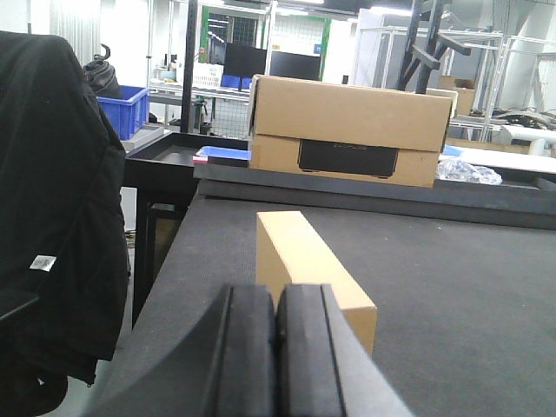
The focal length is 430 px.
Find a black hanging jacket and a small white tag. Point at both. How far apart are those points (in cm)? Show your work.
Black hanging jacket: at (53, 200), depth ≈ 85.4 cm
Small white tag: at (42, 261), depth ≈ 83.6 cm
Gap across the image ≈ 11.9 cm
Depth gap = 85.4 - 83.6 = 1.8 cm
Distance = √(gap across the image² + depth gap²) = √(11.9² + 1.8²) = 12.0 cm
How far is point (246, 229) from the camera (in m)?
0.861
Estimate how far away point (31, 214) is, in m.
0.847
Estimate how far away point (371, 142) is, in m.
1.033
